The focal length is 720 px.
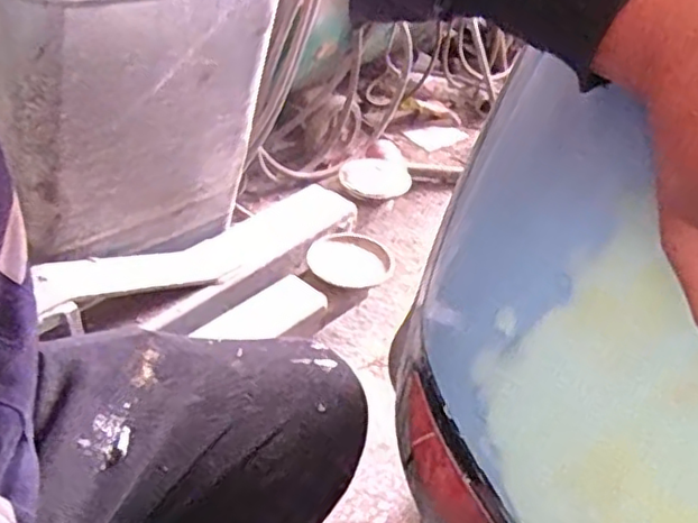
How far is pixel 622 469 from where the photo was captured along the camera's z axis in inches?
13.78

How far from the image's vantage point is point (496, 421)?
0.422 meters

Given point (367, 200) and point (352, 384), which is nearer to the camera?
point (352, 384)

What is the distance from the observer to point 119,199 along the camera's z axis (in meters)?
0.916

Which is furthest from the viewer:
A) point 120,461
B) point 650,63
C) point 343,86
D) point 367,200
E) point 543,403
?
point 343,86

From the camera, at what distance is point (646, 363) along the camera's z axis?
0.326 metres

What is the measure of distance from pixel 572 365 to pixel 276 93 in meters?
1.015

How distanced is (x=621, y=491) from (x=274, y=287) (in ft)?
2.397

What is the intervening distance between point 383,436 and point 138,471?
0.518 metres

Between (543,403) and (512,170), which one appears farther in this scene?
(512,170)

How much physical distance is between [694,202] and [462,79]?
1.482m

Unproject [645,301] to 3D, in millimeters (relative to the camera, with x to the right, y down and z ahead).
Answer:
(134, 18, 326)

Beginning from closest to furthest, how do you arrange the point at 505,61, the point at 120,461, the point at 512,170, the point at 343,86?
the point at 512,170
the point at 120,461
the point at 343,86
the point at 505,61

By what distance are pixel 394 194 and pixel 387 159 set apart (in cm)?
10.2

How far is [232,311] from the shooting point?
39.81 inches

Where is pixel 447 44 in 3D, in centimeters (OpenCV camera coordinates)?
(22.7, -50.3, 167.1)

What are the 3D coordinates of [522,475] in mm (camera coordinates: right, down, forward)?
(98, 121, 408)

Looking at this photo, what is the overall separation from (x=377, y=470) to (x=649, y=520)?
0.621 metres

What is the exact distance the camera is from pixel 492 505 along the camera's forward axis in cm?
43.6

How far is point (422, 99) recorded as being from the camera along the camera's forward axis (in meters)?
1.709

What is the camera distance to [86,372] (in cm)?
54.2

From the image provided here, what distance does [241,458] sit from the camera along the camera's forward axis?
55.4 centimetres
